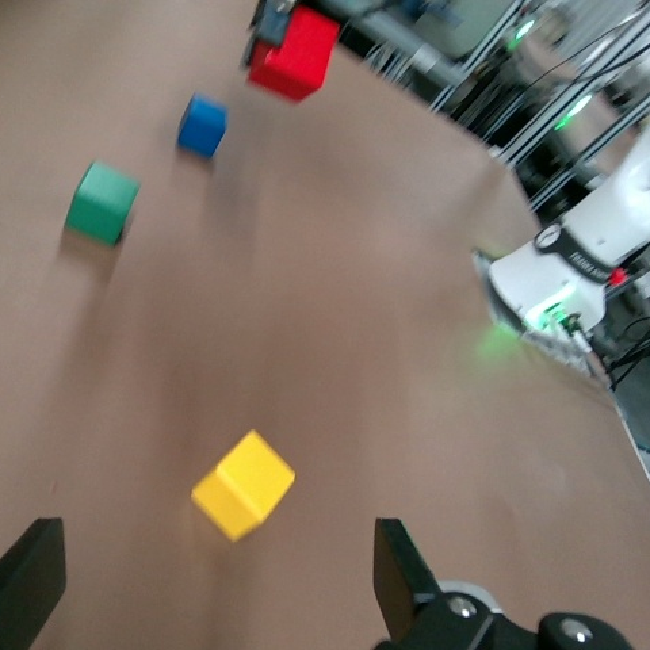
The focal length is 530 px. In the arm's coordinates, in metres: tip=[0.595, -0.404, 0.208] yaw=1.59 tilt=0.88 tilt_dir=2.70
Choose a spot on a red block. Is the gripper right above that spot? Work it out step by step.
Red block: at (291, 68)
Spot straight below the gripper: (72, 634)
Gap right in the image: about 0.076 m
Gap up in the image: about 0.443 m
Image right, in the arm's axes = (cos(yaw), sin(yaw)) = (cos(1.59), sin(1.59)) = (-0.019, 1.000)
Image up, in the arm's axes = (-sin(yaw), cos(yaw)) = (-1.000, -0.019)
Move = gap right * image right + gap up * image up = 0.076 * (-0.019, 1.000) + 0.443 * (-1.000, -0.019) = (-0.444, 0.068) m
New position = tip + move = (0.595, -0.404) + (-0.444, 0.068) = (0.151, -0.336) m
Distance to move = sqrt((-0.444)^2 + 0.068^2) = 0.449 m
Lined up (within 0.02 m)? 0.449 >= 0.02, so no
